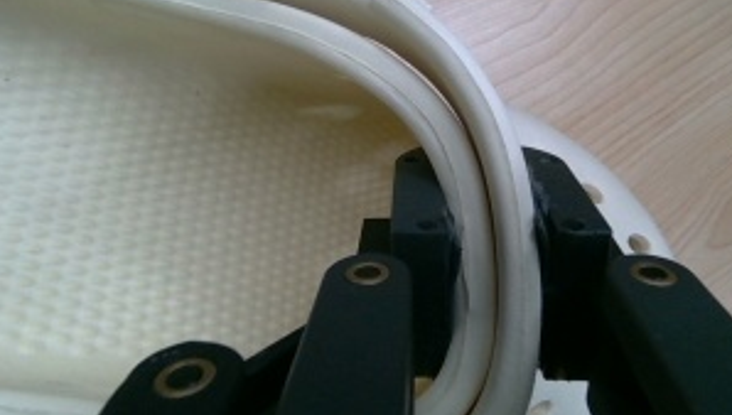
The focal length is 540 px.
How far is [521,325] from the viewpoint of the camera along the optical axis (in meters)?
0.083

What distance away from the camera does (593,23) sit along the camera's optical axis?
0.227m

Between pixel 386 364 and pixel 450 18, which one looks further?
pixel 450 18

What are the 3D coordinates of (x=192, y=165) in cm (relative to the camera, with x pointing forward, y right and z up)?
(15.9, -4.9, 1.2)

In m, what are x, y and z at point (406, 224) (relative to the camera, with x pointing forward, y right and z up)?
(0.082, 0.006, -0.003)

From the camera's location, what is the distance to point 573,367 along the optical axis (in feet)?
0.277

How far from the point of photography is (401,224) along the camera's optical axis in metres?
0.082

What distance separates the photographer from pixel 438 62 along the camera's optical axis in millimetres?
91

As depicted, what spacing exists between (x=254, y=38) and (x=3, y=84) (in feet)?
0.246

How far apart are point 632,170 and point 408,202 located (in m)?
0.171

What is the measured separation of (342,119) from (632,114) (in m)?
0.145

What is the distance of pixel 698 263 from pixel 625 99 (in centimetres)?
7.9

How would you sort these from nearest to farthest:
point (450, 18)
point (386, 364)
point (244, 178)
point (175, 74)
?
point (386, 364)
point (175, 74)
point (244, 178)
point (450, 18)

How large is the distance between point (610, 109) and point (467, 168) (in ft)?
0.536

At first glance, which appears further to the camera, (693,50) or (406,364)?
(693,50)

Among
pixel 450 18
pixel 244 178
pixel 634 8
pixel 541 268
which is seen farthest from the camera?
pixel 634 8

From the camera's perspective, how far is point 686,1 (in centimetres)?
24.1

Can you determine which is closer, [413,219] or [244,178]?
[413,219]

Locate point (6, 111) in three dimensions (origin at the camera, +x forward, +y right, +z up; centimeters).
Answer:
(13.9, -8.8, 2.4)

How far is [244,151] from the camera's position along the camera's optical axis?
0.162m

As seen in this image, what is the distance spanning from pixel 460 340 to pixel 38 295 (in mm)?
107

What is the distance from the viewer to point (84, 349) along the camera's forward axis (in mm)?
132

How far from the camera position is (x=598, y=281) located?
0.259 feet
